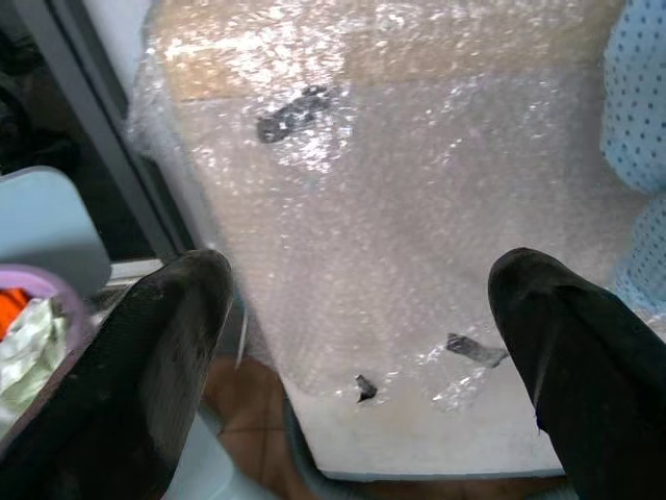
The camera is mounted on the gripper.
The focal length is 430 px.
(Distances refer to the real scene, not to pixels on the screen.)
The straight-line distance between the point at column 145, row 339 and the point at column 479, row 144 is 24 centimetres.
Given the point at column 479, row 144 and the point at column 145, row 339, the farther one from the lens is the point at column 479, row 144.
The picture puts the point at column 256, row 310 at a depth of 39 centimetres.
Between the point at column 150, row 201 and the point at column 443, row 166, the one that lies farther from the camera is the point at column 150, row 201.
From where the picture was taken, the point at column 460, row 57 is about 23 centimetres away.
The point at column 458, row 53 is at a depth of 23 centimetres.
